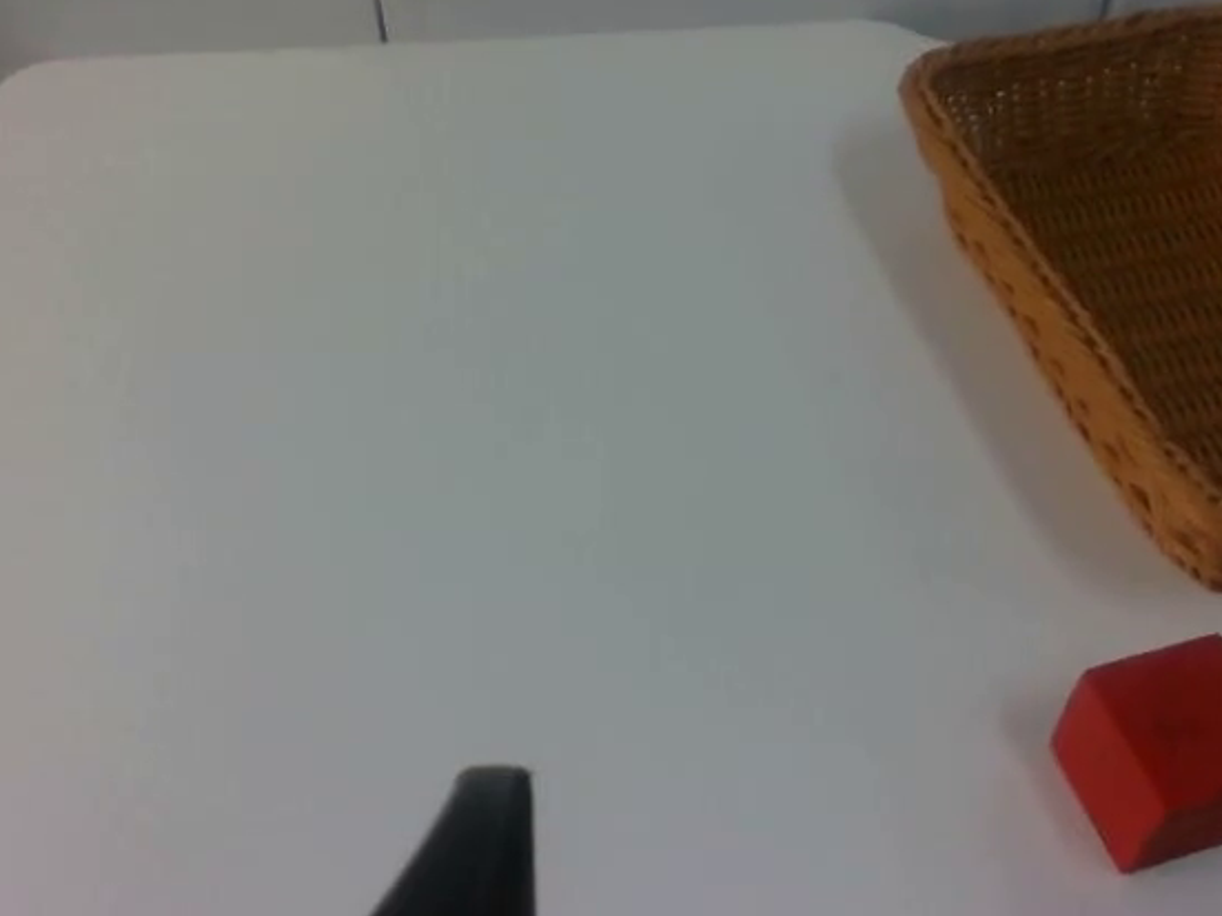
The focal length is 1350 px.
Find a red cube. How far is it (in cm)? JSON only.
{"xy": [1167, 750], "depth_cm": 40.9}
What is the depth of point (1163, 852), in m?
0.426
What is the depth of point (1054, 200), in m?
0.630
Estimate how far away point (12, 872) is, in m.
0.447
